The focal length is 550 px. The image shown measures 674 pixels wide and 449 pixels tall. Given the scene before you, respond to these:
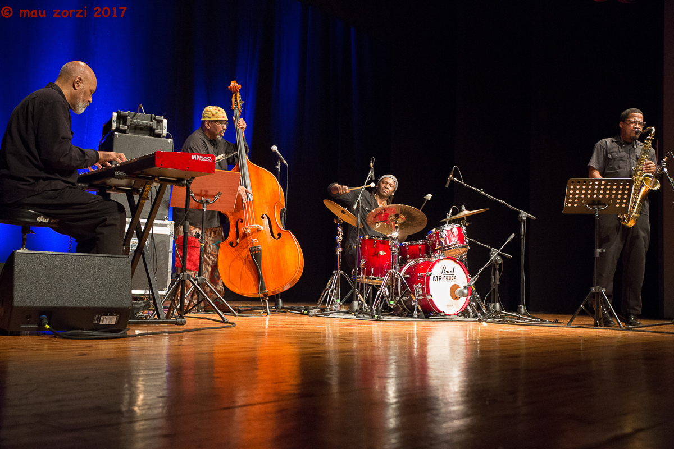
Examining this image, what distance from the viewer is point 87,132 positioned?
507 cm

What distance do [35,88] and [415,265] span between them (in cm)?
373

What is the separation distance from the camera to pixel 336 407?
42.4 inches

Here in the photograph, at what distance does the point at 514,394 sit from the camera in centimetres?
127

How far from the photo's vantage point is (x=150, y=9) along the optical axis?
5.47 meters

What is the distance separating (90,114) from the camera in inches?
201

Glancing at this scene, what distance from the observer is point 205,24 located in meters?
5.71

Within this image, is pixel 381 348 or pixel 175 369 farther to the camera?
pixel 381 348

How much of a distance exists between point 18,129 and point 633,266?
4177 mm

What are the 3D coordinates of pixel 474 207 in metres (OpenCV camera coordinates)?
(1.56, -0.19, 6.31)

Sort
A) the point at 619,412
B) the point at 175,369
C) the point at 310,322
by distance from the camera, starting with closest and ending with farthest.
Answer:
1. the point at 619,412
2. the point at 175,369
3. the point at 310,322

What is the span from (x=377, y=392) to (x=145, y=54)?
5.06 meters

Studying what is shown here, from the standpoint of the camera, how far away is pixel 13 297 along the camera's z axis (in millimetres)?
2199

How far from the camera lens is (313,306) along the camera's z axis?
5711mm

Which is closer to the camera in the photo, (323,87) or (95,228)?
(95,228)

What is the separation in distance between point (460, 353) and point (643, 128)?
4.25 metres

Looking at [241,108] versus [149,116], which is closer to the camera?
[149,116]

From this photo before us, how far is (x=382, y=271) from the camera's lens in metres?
4.93

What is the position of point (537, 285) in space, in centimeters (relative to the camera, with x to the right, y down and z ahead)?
(216, 65, 596)

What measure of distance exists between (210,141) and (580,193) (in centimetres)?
292

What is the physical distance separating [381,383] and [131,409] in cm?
59

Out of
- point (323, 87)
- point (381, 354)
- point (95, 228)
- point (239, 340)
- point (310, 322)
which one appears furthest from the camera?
point (323, 87)

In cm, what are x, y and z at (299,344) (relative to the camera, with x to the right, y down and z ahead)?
(-15, 48, 221)
